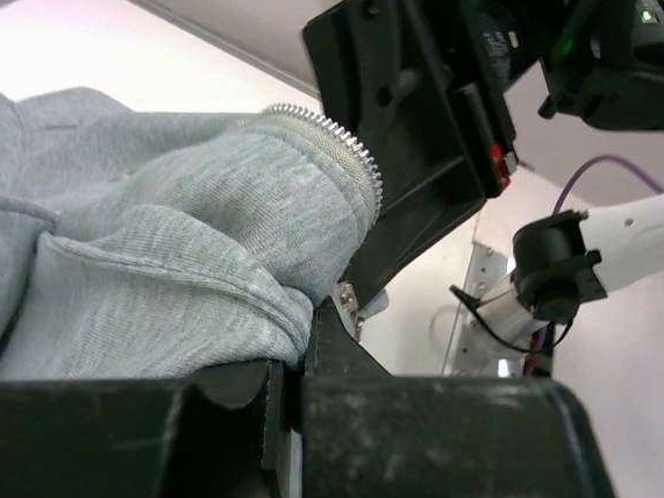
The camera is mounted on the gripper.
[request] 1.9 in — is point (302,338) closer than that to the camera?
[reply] no
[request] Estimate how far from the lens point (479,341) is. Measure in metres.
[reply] 0.51 m
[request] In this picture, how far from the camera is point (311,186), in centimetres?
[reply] 12 cm
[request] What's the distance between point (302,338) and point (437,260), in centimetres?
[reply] 49 cm
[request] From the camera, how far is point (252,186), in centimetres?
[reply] 11 cm
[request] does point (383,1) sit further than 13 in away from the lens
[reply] no
